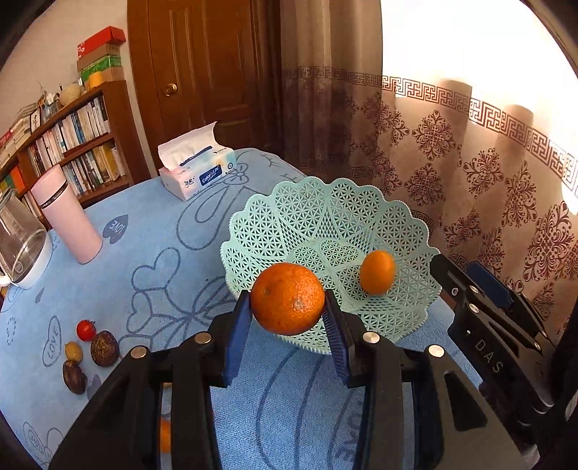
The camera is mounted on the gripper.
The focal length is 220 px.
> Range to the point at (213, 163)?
about 36.2 centimetres
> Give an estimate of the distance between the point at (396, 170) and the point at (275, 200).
about 45.1 centimetres
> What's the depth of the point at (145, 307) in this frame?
about 20.8 centimetres
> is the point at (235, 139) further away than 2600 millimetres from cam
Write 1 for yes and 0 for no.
0
